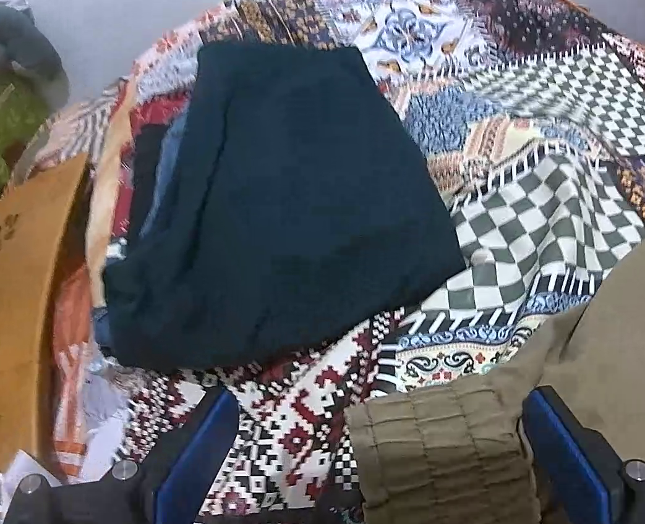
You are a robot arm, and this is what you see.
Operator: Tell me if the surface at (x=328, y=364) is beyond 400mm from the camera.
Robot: No
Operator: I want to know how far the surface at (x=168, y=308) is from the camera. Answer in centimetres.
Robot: About 23.1cm
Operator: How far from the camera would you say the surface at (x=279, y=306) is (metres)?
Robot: About 0.240m
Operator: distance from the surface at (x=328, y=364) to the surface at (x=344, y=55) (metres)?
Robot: About 0.313m
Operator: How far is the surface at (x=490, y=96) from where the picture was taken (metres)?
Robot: About 0.318m
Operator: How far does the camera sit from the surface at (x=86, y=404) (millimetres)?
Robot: About 302mm
